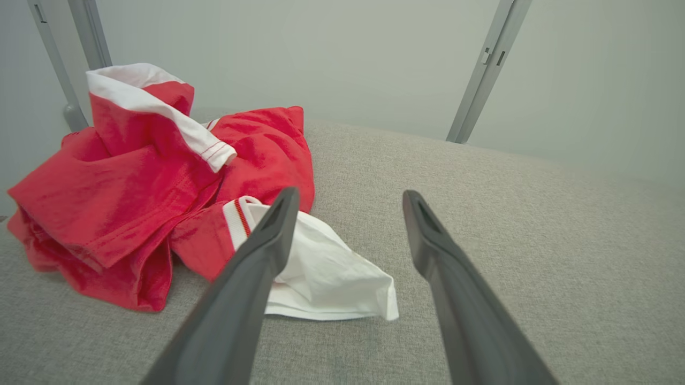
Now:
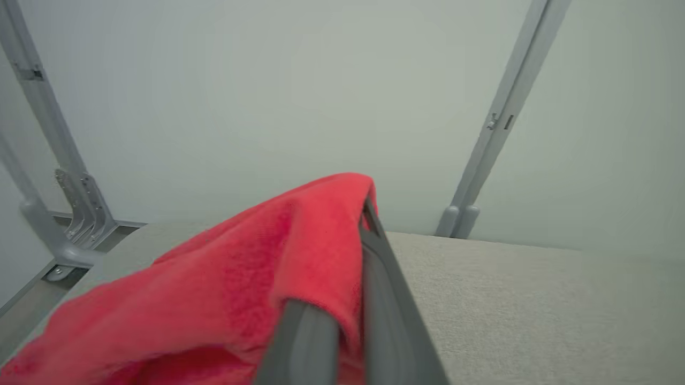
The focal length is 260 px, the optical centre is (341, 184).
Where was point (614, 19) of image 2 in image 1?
out of view
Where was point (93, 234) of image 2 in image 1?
hidden
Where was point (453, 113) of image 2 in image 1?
[451, 46]
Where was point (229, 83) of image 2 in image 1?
[258, 9]
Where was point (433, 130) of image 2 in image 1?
[433, 62]
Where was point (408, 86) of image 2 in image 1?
[413, 17]
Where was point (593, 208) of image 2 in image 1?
[576, 150]
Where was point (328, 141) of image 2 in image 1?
[340, 70]
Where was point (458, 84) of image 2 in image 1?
[457, 17]
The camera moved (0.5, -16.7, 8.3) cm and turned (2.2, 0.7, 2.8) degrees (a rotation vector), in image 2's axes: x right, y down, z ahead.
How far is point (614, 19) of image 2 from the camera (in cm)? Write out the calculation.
In image 1: out of view, so can't triangulate
Depth: about 42.7 cm
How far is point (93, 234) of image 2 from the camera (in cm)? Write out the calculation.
In image 1: hidden, so can't triangulate
Depth: about 62.9 cm
